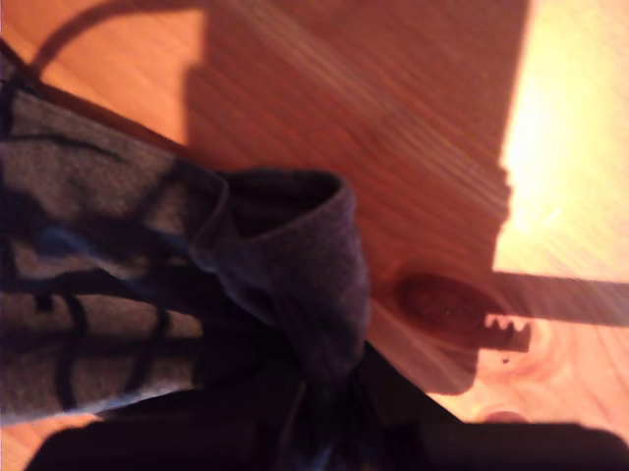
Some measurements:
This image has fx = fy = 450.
The z-distance from the camera to pixel 242,284 is 10.8 cm.
The range from the camera to pixel 592,296 is 11.4 cm.
Pixel 540,187 is at a depth of 10.7 cm.
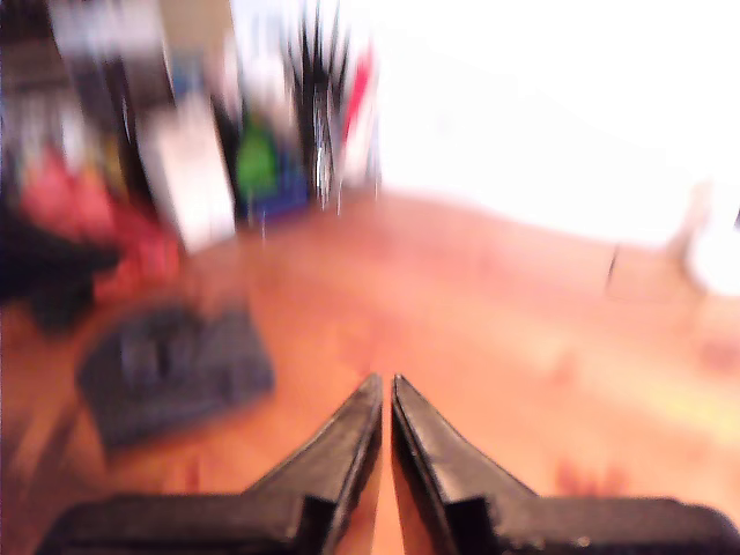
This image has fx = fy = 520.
The z-distance from the camera to pixel 94,38 is 66.5 cm.
The range from the camera to pixel 274,352 is 54.3 cm.
Pixel 663,108 is at a depth of 62.6 cm.
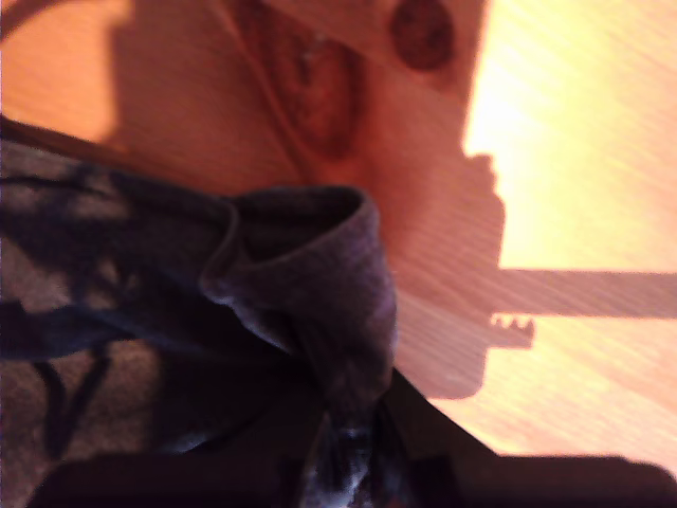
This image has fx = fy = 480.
The z-distance from the camera to pixel 268,395 is 12.6 cm.
The range from the camera to pixel 144,366 is 13.0 cm.
Pixel 322,53 is at a depth of 10.5 cm.
